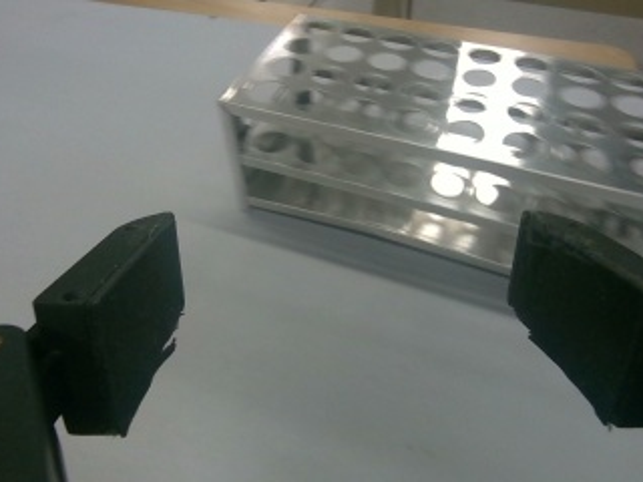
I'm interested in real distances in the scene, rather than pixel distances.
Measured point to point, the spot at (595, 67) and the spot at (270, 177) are 17.7 cm apart.
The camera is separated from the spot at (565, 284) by 8.3 cm.
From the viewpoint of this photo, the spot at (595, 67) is 22.4 cm away.
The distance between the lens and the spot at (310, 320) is 20.9 cm.
